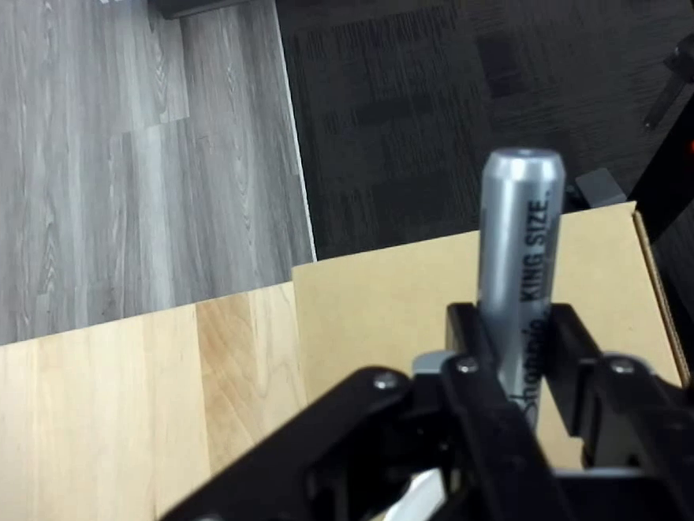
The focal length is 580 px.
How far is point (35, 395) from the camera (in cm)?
43.5
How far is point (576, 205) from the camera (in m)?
1.32
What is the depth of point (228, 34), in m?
1.52
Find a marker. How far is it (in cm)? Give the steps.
Position in the image: (522, 238)
Edge pixels: (478, 286), (552, 290)
Span in pixels = sqrt((552 - 478)**2 + (290 - 286)**2) = 74 px
Physical span ~ 2.0 cm
Distance = focal length * physical span / span in pixels = 580 * 2.0 / 74 = 15.7 cm
